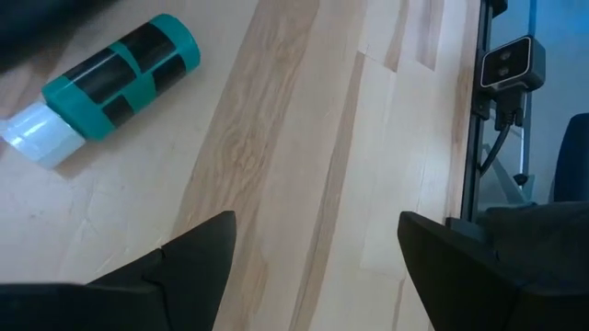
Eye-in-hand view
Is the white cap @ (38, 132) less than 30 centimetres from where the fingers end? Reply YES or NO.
YES

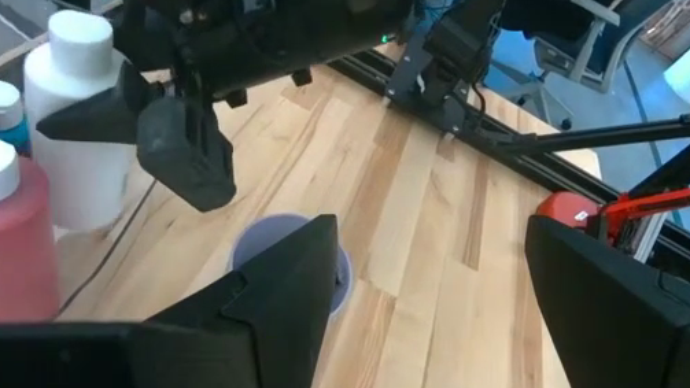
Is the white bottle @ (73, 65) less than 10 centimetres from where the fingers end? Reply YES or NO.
NO

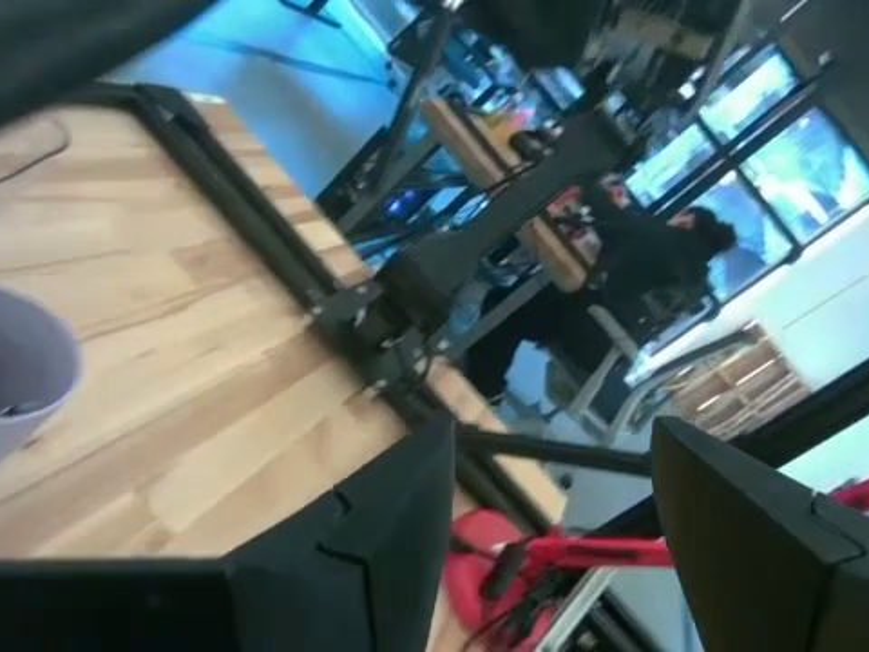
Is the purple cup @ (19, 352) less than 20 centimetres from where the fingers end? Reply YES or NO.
NO

